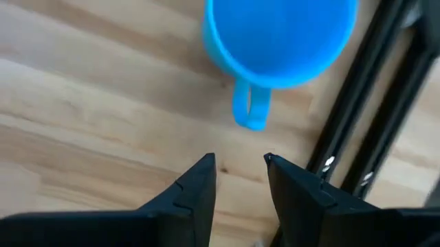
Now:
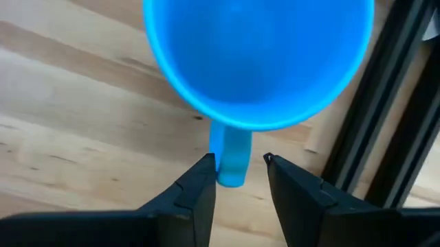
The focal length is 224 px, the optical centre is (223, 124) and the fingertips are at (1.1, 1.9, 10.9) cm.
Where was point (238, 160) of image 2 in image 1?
[260, 112]
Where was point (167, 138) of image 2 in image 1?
[198, 102]
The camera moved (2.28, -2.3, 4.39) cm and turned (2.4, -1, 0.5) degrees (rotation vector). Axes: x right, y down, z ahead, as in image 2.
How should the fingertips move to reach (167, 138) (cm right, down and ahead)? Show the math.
Same point in image 1: (198, 102)
Lens distortion: small
Without the rotation = (198, 102) rotated by (-2.4, 1, -0.5) degrees = (202, 112)
Disparity in x = 202 − 167 = 35 px
Pixels from centre = 202 − 223 = -21 px
Depth = (focal length × move right − pixels from centre × move ahead) / disparity = (224 × 2.28 − (-21) × 4.39) / 35 = (510.72 − (-92.19)) / 35 = 602.91 / 35 = 17.2 cm
Right of the camera = (x − centre x) × depth / focal length = (167 − 223) × 17.2 / 224 = -4.3 cm
Down from the camera = (y − centre y) × depth / focal length = (138 − 124) × 17.2 / 224 = 1.1 cm
Offset = (right, down, depth) − fingertips = (-4.3, 1.1, 17.2) − (1.1, 1.9, 10.9) = (-5.4, -0.8, 6.3) cm
Is that point where the fingertips would close? no
